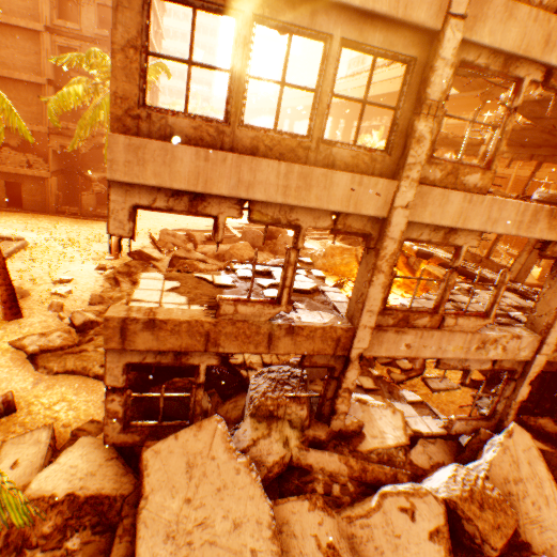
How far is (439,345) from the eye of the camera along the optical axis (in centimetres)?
797

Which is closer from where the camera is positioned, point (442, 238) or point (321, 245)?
point (442, 238)

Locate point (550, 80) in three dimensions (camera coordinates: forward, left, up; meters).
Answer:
(6.19, -4.85, 3.55)

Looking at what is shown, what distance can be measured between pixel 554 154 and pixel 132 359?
58.0ft

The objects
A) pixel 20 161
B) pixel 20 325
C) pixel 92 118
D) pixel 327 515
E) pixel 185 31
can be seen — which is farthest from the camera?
pixel 185 31

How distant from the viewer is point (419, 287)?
20.0 m

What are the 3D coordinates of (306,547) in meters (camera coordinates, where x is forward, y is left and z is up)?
(6.02, -0.45, -4.53)

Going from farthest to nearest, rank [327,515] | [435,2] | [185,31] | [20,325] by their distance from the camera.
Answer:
[185,31]
[20,325]
[327,515]
[435,2]

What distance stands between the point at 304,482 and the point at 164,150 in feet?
22.6

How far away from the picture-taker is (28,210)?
24873mm

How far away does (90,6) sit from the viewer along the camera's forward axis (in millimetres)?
21081

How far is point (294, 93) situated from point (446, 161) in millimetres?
70486

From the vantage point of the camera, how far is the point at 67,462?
6687 millimetres

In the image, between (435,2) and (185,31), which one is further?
(185,31)

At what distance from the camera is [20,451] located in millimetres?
7299

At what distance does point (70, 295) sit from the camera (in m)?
13.4

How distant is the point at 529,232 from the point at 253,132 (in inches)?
240

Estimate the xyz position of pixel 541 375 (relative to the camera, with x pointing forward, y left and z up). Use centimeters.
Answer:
(1135, -828, -304)

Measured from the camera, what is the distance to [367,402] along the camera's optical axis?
949 centimetres

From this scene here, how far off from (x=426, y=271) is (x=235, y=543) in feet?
36.1

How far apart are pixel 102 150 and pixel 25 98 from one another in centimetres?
1081

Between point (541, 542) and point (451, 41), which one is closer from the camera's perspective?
point (451, 41)

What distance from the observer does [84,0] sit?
2088 centimetres
